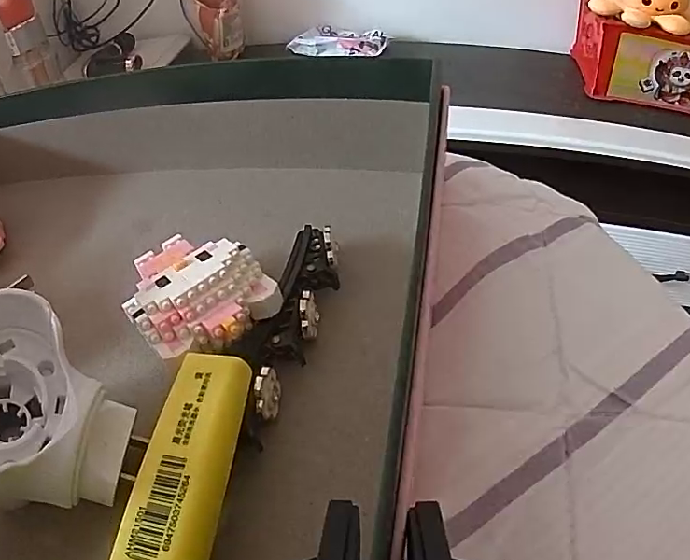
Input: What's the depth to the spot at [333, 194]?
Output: 0.246 m
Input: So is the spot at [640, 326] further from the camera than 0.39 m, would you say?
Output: nope
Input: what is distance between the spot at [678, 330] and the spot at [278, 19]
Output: 1.146 m
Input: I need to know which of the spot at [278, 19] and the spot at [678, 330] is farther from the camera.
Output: the spot at [278, 19]
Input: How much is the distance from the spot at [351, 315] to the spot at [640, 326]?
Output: 0.103 m
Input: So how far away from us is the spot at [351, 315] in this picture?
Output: 0.197 m
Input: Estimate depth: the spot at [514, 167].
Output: 0.904 m
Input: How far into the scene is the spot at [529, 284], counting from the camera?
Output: 0.203 m
